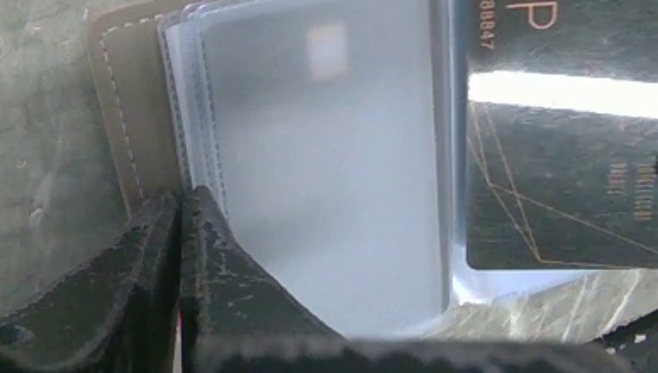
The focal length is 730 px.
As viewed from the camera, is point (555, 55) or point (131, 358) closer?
point (131, 358)

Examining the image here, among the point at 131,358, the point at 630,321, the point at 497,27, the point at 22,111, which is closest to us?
the point at 131,358

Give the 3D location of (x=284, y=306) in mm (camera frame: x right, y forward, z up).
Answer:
(-6, 88, -14)

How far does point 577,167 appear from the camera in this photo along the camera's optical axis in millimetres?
175

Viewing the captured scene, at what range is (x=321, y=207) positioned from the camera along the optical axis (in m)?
0.16

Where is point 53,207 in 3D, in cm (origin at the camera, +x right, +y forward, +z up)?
(-5.4, 13.8, -0.4)

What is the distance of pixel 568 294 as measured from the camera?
0.800 ft

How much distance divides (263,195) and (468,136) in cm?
4.8

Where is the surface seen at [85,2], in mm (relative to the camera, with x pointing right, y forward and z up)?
(-45, 127, 34)

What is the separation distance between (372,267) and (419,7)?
60 millimetres

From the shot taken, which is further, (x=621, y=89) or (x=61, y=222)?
(x=621, y=89)

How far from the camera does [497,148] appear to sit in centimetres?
17.1

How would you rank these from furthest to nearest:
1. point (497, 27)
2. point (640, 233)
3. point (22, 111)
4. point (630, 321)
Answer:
1. point (630, 321)
2. point (640, 233)
3. point (497, 27)
4. point (22, 111)

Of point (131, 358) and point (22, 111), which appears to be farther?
point (22, 111)

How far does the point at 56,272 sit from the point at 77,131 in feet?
0.10

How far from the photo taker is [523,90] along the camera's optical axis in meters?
0.17

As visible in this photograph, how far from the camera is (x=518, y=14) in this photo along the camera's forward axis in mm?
159

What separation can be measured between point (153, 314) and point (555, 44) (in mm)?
105

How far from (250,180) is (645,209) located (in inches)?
3.60

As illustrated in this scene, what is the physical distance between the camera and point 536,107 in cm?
16.7

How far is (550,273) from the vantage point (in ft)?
0.76

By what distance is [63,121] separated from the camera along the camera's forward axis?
0.436 ft

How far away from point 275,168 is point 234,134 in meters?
0.01
